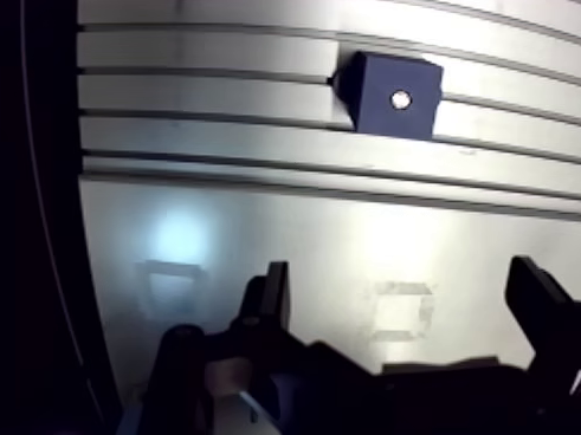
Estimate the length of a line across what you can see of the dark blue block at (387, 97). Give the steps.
Real size ~ 7.4 cm
Endpoints: (384, 134), (392, 56)
Size in pixels = sqrt((392 - 384)**2 + (134 - 56)**2) = 78 px
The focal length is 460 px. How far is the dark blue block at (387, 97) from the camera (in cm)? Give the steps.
Depth = focal length * real size / size in pixels = 460 * 7.4 / 78 = 43.6 cm
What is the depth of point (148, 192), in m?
0.503
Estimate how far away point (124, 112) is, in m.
0.476
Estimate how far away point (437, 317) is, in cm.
59.8
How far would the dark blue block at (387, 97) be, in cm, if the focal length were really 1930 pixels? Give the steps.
Depth = focal length * real size / size in pixels = 1930 * 7.4 / 78 = 183.1 cm
